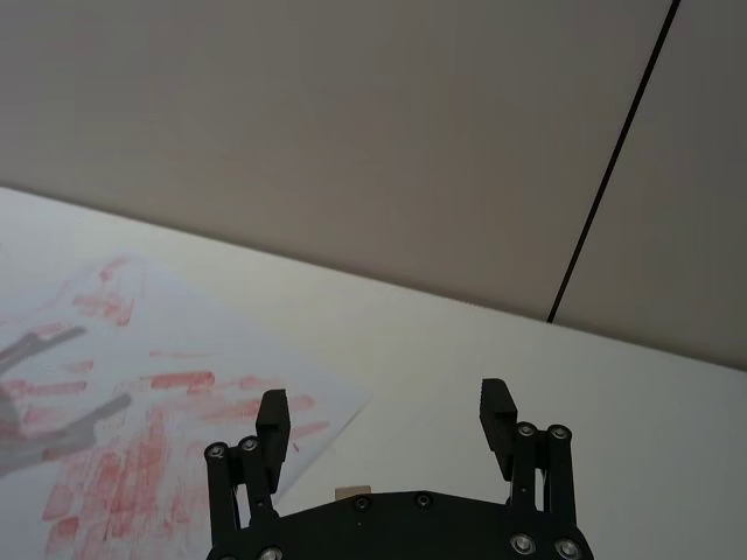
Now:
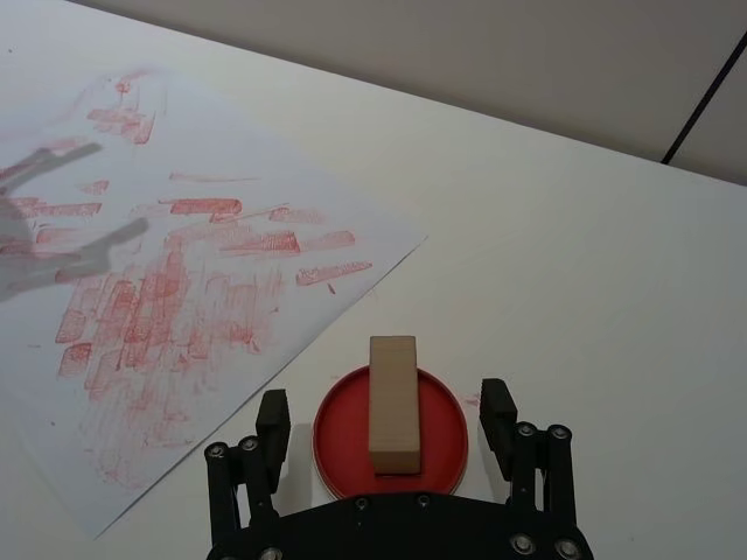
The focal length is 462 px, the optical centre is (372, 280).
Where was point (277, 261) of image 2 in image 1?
[248, 426]
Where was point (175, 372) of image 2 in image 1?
[160, 538]
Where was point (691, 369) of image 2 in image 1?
[584, 490]
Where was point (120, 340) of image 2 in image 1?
[107, 511]
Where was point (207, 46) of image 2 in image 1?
[178, 237]
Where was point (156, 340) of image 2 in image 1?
[142, 508]
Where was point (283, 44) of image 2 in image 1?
[241, 232]
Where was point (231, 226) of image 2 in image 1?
[207, 396]
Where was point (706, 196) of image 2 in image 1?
[577, 348]
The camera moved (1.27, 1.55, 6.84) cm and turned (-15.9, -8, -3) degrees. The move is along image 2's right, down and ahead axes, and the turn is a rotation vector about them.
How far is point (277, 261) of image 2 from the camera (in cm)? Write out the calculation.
Same point in image 1: (248, 426)
Lens distortion: small
Without the rotation = (248, 426) rotated by (15.9, 8, 3) degrees = (316, 287)
Shift in x = 316 - 277 = 39 px
Pixels from centre = 316 - 372 = -56 px
Depth = (focal length · move right - pixels from centre · move ahead) / shift = (462 · 1.27 - (-56) · 6.84) / 39 = (586.74 - (-383.04)) / 39 = 969.78 / 39 = 24.9 cm
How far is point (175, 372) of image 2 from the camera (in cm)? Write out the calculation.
Same point in image 1: (160, 538)
Lens distortion: small
Without the rotation = (160, 538) rotated by (15.9, 8, 3) degrees = (242, 373)
Shift in x = 242 - 175 = 67 px
Pixels from centre = 242 - 372 = -130 px
Depth = (focal length · move right - pixels from centre · move ahead) / shift = (462 · 1.27 - (-130) · 6.84) / 67 = (586.74 - (-889.2)) / 67 = 1475.94 / 67 = 22.0 cm
